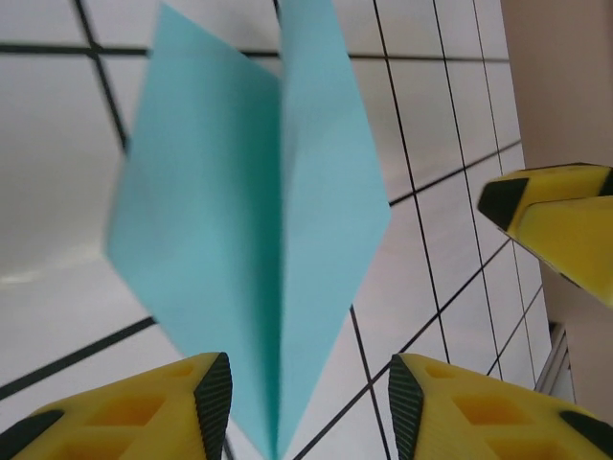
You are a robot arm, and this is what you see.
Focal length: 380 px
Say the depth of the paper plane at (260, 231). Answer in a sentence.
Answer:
That's 0.183 metres.
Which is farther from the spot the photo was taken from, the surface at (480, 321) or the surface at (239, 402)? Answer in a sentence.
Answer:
That would be the surface at (480, 321).
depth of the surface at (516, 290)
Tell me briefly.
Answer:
Close to 0.444 metres.
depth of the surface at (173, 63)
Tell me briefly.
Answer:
Approximately 0.156 metres.
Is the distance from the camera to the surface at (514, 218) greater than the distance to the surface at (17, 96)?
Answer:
Yes.
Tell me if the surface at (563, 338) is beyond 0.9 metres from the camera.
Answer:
No.
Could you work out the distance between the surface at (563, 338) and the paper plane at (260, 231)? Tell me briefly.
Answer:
Looks like 0.607 metres.
